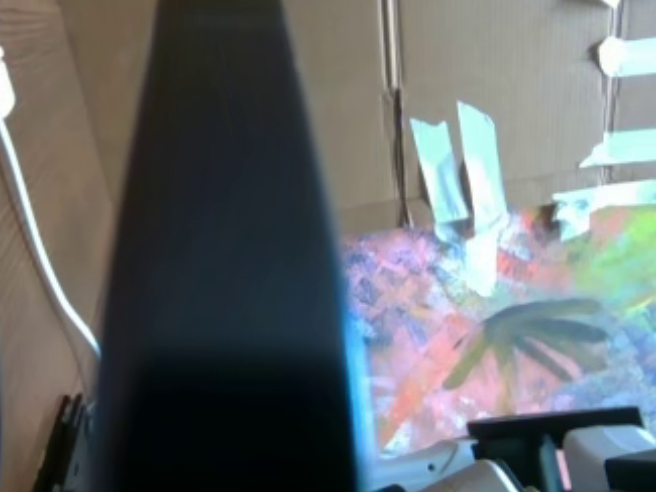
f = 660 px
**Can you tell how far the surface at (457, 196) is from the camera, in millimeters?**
1056 mm

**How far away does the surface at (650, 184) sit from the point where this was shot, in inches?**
43.5 in

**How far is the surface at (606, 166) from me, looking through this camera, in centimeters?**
107.8 cm

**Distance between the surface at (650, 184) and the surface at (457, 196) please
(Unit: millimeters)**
303 mm

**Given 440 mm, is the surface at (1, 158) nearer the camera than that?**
no

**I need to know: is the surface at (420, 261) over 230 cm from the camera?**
no

